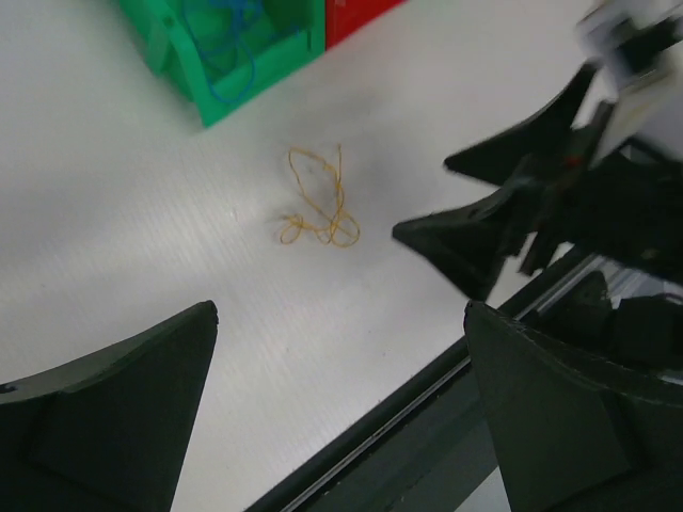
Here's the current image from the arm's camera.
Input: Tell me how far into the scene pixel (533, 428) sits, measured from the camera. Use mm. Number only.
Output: 96
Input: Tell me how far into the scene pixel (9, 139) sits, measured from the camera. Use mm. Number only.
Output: 266
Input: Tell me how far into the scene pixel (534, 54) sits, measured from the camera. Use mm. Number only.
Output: 508
